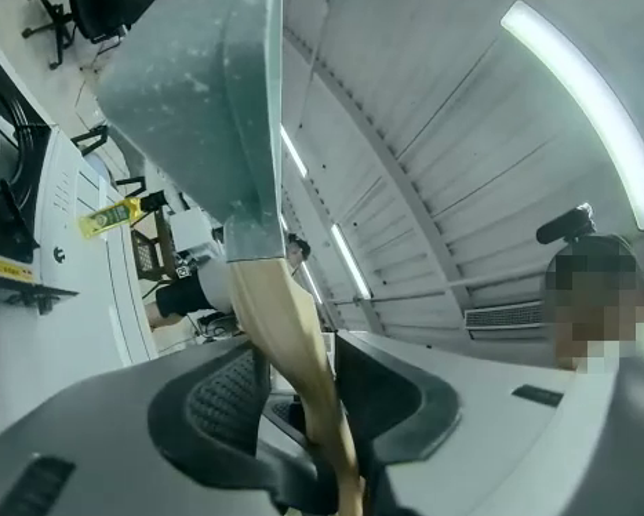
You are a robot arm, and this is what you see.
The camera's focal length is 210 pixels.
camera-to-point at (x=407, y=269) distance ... 8.6ft
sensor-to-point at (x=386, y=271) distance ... 10.0ft
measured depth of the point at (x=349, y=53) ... 5.8ft
